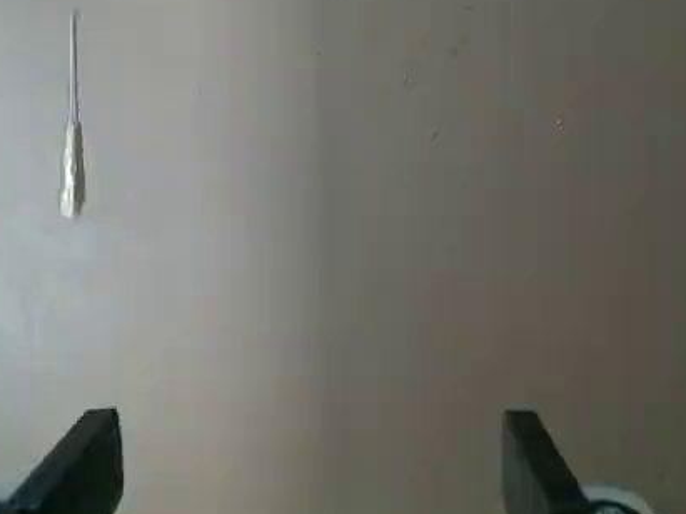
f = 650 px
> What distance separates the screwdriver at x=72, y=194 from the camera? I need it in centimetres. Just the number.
62.9
